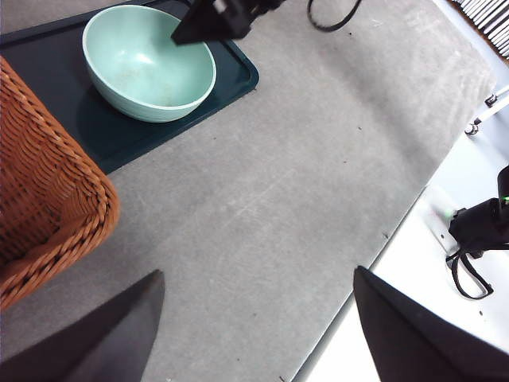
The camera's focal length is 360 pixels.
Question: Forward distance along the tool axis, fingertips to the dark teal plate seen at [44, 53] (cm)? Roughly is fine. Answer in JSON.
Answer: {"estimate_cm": 27}

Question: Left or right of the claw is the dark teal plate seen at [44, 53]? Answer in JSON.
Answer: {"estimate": "left"}

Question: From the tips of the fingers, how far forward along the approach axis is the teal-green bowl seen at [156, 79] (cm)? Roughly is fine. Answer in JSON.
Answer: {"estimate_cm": 31}

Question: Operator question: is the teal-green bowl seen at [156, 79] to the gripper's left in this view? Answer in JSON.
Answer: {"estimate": true}

